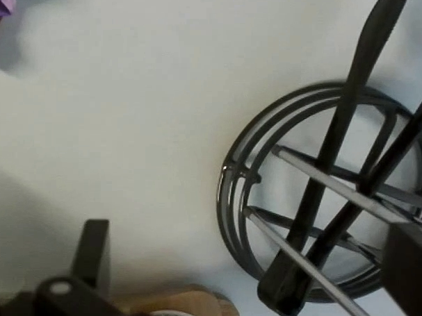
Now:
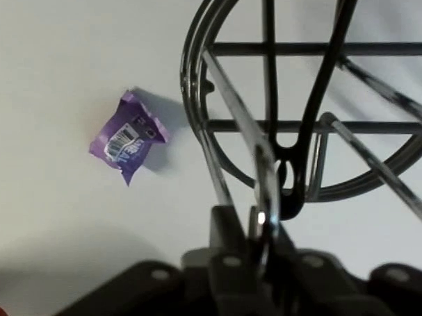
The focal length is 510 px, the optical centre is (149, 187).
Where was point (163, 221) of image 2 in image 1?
[24, 142]
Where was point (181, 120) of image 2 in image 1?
out of view
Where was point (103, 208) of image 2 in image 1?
out of view
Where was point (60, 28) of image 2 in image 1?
out of view
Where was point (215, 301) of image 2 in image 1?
on the gripper
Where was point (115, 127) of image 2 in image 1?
out of view
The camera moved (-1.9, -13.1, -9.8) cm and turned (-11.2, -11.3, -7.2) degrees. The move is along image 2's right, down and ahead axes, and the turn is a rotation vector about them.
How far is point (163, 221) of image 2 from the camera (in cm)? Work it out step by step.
In image 1: (24, 142)
Lens distortion: small
With the camera's turn undone = (24, 142) rotated by (11.2, 11.3, 7.2) degrees = (137, 32)
Disparity in y = 32 − 221 = -189 px
Pixels from centre = 32 − 187 = -155 px
Depth = (focal length × move down − pixels from centre × move ahead) / disparity = (510 × (-13.1) − (-155) × (-9.8)) / (-189) = (-6681 − 1519) / (-189) = -8200 / (-189) = 43.4 cm
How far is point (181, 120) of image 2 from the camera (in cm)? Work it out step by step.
In image 1: out of view, so can't triangulate
Estimated depth ≈ 39.0 cm
